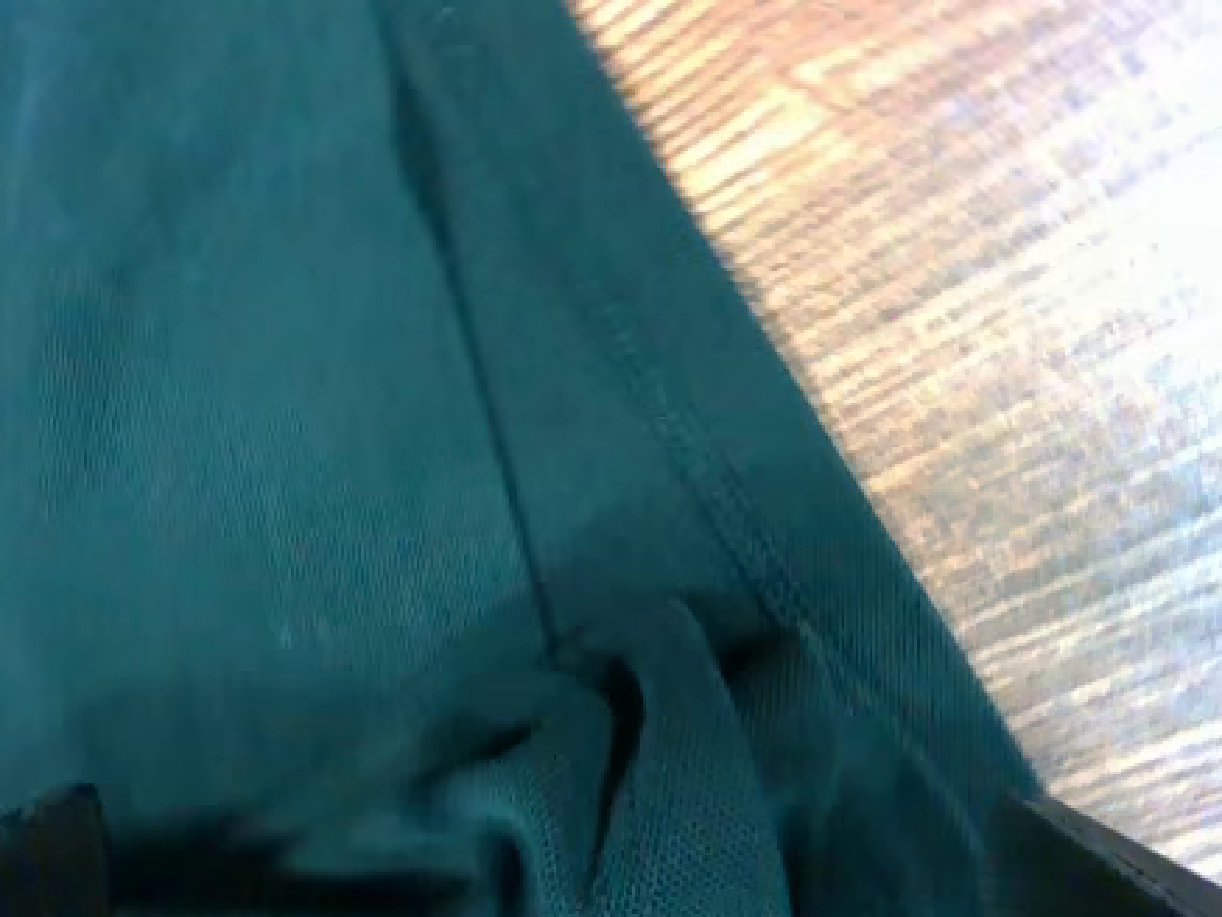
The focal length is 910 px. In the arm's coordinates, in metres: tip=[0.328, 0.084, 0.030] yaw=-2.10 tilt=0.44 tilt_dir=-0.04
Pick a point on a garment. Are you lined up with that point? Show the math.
Garment: at (269, 487)
Going straight down, the gripper lands at: (626, 727)
Gap right in the image ~ -0.059 m
Gap up in the image ~ 0.035 m
Image right, in the arm's axes = (cos(yaw), sin(yaw)) = (cos(-2.10), sin(-2.10)) = (-0.505, -0.863)
Image up, in the arm's axes = (-sin(yaw), cos(yaw)) = (0.863, -0.505)
Move = gap right * image right + gap up * image up = -0.059 * (-0.505, -0.863) + 0.035 * (0.863, -0.505) = (0.060, 0.033) m
Goal = tip + move = (0.328, 0.084) + (0.060, 0.033) = (0.388, 0.117) m
Distance to move = sqrt(0.060**2 + 0.033**2) = 0.068 m
Lined up (within 0.02 m)? 0.068 >= 0.02, so no
